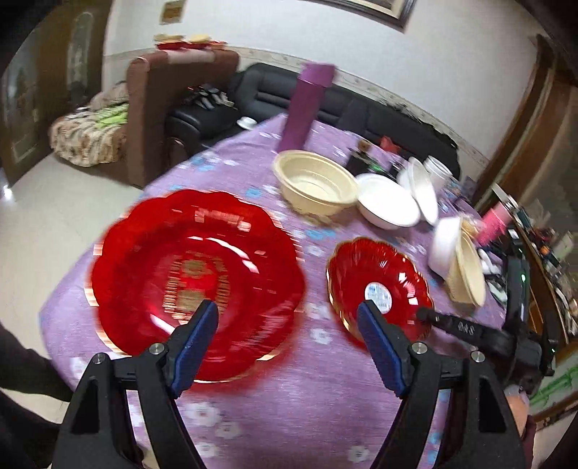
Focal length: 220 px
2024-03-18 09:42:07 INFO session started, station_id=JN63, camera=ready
- From where the camera is, is the table at pixel (289, 414) the more distant one compared to the white bowl at pixel (386, 205)? Format: JSON
- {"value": false}
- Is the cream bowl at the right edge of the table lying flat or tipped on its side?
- Tipped on its side
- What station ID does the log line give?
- JN63
- Checking: how far is the smaller red plate at pixel (375, 277) from my camera right now? In cm, please. Format: JSON
- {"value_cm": 28.4}
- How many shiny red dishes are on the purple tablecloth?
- Two
- Could you check which is nearer to the camera, the purple flask at pixel (307, 108) or the large red plate at pixel (195, 277)? Format: JSON
- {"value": "large red plate"}
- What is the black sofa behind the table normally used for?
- It is used for sitting on.
